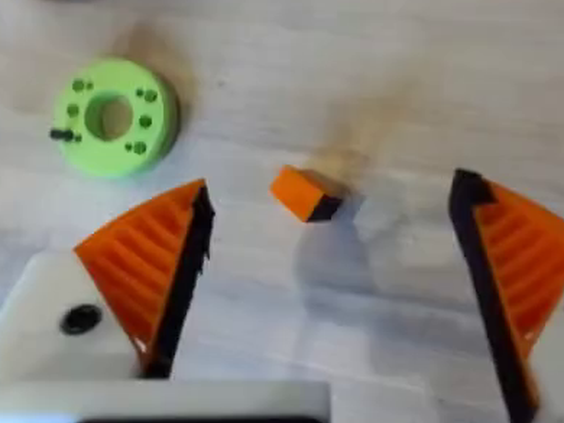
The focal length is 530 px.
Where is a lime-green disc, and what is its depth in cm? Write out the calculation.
Pixel: (113, 83)
Endpoints: (80, 170), (150, 72)
Apparent span = sqrt((150 - 80)^2 + (170 - 72)^2) = 120 px
Physical span: about 8.6 cm
Depth = focal length * physical span / apparent span = 530 * 8.6 / 120 = 38.0 cm
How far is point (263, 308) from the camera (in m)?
0.367
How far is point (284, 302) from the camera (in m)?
0.365
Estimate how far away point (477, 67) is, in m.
0.363
